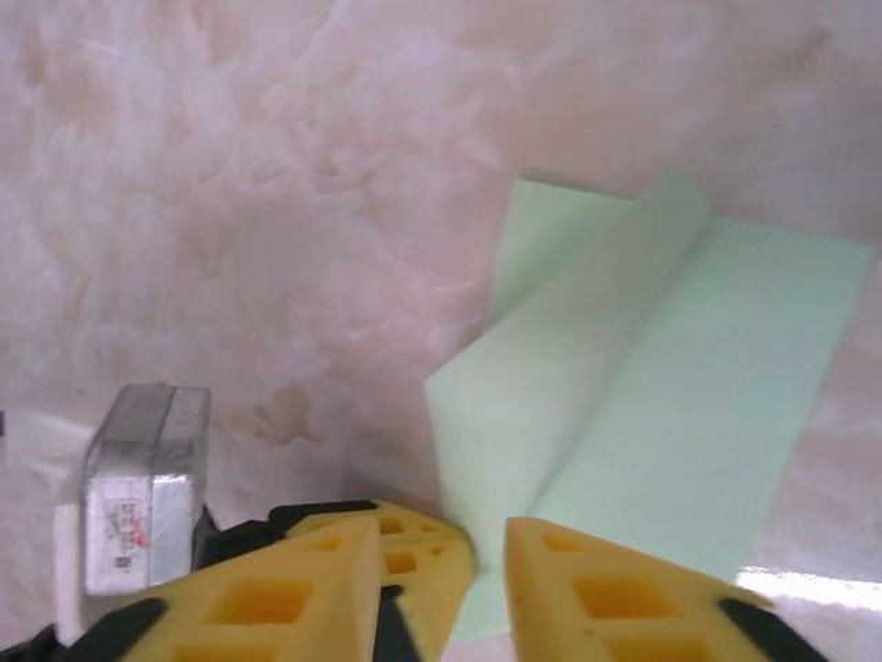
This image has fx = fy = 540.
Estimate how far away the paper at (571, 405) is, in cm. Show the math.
Real span ~ 10.1 cm
Edges: (457, 358), (775, 491)
Apparent span = sqrt((775 - 457)**2 + (491 - 358)**2) = 345 px
Depth = focal length * real span / apparent span = 540 * 10.1 / 345 = 15.8 cm
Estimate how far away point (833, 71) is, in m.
0.12
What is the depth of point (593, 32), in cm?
15.1
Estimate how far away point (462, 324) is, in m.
0.19
